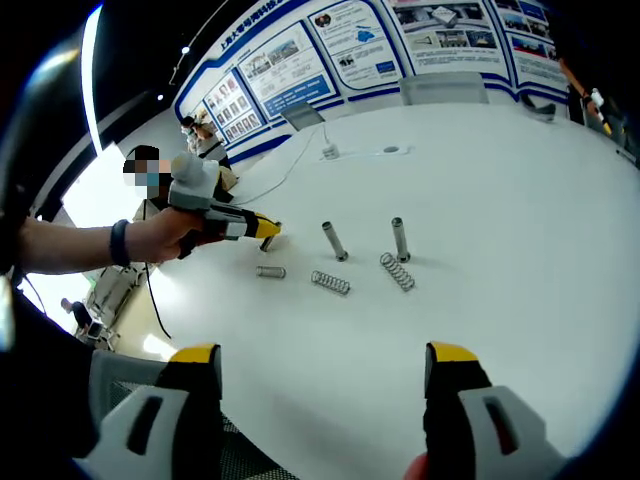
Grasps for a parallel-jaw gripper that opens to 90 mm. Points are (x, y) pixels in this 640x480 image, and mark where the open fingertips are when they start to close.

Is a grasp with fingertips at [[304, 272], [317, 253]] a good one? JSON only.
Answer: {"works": false, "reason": "misses"}

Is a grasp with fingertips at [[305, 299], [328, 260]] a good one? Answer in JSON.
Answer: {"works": false, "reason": "blocked"}

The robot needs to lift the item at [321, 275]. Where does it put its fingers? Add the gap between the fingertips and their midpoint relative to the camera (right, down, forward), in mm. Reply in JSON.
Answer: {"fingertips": [[322, 295], [338, 272]], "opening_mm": 35, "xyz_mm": [7, 43, 249]}

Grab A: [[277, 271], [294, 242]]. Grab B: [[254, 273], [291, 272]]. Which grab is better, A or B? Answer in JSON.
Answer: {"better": "B", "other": "finger_hits_object"}

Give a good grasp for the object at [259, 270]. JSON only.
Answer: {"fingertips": [[266, 282], [276, 264]]}

